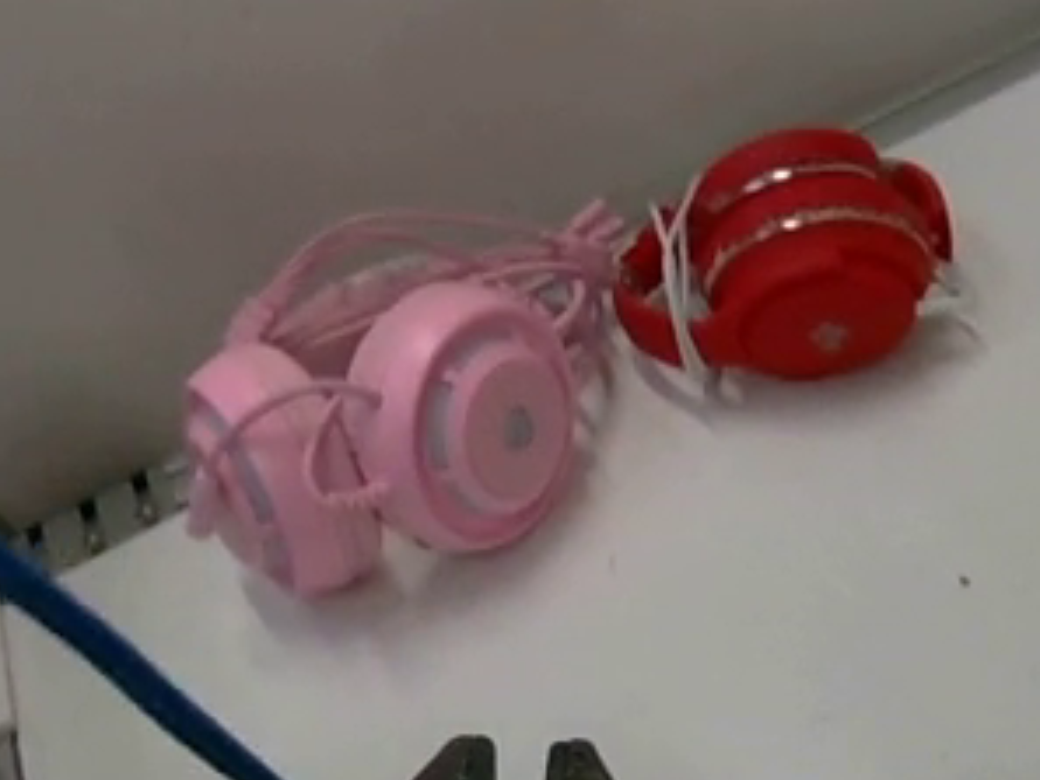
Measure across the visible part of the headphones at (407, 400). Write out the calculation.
Actual size ≈ 15.3 cm
Edges: (189, 411), (580, 393)
Size in pixels = √((580 − 189)² + (411 − 393)²) = 391 px
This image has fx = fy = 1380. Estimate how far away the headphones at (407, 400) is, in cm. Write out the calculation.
Depth = focal length × actual size ÷ size in pixels = 1380 × 15.3 ÷ 391 = 54.0 cm
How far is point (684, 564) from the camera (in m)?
0.528
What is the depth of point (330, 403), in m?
0.507
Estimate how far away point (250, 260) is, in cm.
68.9
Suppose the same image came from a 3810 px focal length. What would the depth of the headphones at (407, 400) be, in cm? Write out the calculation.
Depth = focal length × actual size ÷ size in pixels = 3810 × 15.3 ÷ 391 = 149.1 cm
